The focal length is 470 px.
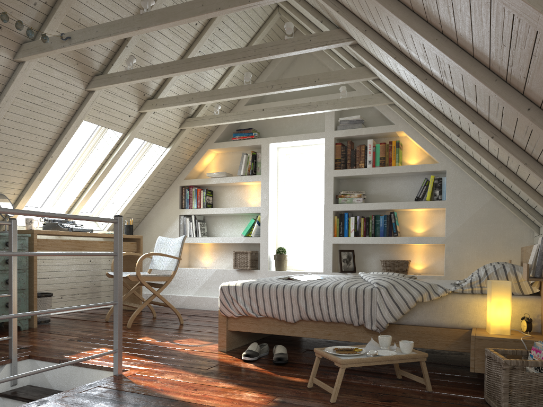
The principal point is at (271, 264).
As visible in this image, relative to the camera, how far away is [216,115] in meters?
4.48

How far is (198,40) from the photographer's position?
12.8 ft

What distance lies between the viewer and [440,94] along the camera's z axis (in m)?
1.99

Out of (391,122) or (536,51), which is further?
(391,122)

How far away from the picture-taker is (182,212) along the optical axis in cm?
532

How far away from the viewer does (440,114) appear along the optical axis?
2557 millimetres

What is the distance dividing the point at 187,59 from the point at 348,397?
245 centimetres

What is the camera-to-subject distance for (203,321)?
430 cm

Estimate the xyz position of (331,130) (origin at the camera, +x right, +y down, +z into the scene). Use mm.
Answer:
(583, -1311, 4561)

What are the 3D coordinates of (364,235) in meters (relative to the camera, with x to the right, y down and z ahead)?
(0.89, -0.28, 4.48)

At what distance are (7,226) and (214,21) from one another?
8.21 feet

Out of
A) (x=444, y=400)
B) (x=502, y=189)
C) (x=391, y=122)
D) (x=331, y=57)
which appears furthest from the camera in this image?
(x=391, y=122)

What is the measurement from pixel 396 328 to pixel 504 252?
76.6 inches

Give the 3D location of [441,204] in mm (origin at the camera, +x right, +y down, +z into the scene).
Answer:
(1512, -532, 4150)

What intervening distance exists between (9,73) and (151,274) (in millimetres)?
1753

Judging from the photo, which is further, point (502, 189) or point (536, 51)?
point (502, 189)

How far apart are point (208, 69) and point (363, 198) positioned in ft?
6.67

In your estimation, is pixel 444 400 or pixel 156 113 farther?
pixel 156 113

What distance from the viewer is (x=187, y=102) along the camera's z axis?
3.90 metres

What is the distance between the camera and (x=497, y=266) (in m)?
2.52

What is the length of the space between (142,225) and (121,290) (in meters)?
3.29

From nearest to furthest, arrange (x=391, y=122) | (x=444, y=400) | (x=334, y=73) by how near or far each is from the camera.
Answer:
(x=444, y=400)
(x=334, y=73)
(x=391, y=122)

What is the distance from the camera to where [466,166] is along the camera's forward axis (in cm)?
361
